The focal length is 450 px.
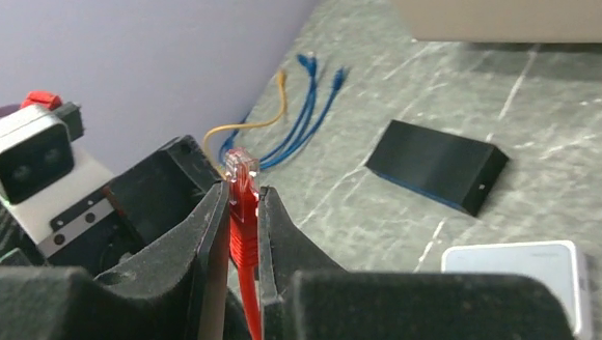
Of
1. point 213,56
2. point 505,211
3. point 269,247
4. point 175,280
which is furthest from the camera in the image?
point 213,56

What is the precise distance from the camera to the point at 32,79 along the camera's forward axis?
683 millimetres

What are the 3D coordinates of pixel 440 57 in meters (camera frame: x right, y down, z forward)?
(0.173, -0.141, 0.568)

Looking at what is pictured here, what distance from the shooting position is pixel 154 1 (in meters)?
0.754

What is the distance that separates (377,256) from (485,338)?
18.75 inches

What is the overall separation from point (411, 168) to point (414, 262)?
3.76 inches

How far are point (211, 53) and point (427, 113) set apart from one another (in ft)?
1.501

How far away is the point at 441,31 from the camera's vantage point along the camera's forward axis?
47.4 centimetres

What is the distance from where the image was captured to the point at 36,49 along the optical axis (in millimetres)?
676

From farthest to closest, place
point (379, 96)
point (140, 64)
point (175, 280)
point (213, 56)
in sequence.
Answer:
point (213, 56), point (140, 64), point (379, 96), point (175, 280)

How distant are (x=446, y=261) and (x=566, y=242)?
9.8 centimetres

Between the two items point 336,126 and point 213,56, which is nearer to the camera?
point 336,126

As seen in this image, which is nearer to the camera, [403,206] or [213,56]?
[403,206]

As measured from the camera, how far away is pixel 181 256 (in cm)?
8.5

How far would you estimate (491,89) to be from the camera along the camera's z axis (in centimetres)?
49.0

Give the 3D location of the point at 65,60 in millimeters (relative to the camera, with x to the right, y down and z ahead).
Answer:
(-389, -181, 703)

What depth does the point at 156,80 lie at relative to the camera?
790 millimetres

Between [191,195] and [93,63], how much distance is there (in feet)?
1.840

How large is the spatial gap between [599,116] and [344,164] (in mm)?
286

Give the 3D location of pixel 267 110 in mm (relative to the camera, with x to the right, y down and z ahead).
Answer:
(-64, -111, 830)

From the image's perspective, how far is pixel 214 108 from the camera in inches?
33.81

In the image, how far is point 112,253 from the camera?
0.268 metres
